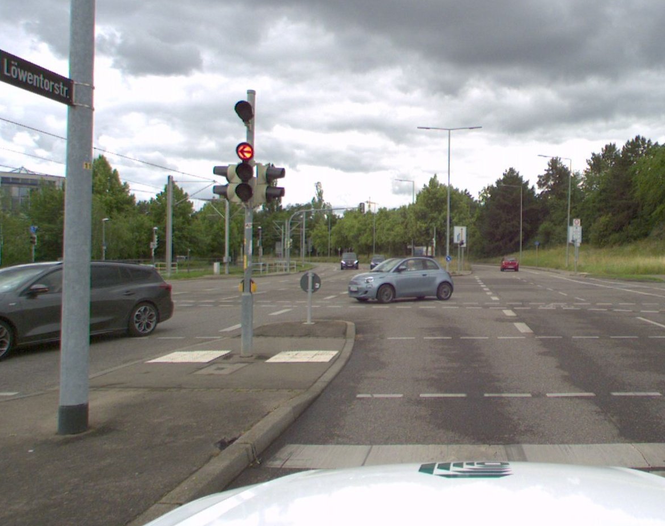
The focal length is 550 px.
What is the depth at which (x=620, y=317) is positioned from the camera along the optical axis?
12.0m

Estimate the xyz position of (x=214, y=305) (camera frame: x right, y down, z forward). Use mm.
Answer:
(-3400, 1314, 18501)

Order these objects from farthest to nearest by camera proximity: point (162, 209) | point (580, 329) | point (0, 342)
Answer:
point (162, 209)
point (580, 329)
point (0, 342)

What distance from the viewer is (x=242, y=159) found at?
27.5 feet

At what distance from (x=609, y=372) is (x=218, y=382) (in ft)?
15.8

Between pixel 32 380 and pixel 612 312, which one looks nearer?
pixel 32 380

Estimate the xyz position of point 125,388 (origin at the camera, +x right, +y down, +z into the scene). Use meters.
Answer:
(-2.21, 1.39, 6.96)

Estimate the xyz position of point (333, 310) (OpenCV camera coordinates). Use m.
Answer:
(0.17, 1.29, 15.52)

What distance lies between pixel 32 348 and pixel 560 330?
896 cm

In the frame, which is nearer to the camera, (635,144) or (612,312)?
(612,312)

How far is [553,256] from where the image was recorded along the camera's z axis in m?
69.1

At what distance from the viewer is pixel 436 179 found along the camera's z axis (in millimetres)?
62529

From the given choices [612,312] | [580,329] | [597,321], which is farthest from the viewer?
[612,312]

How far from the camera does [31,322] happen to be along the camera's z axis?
995cm

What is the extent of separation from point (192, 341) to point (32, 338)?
229 cm

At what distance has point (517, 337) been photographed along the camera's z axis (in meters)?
9.45

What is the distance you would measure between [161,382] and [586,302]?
13212 mm

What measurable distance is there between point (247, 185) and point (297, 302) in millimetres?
10551

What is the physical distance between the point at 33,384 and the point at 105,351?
244 cm

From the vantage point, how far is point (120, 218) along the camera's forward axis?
5813 centimetres

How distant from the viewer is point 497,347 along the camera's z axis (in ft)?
28.6

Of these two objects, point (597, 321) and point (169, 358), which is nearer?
point (169, 358)

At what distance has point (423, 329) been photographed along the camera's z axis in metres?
11.0
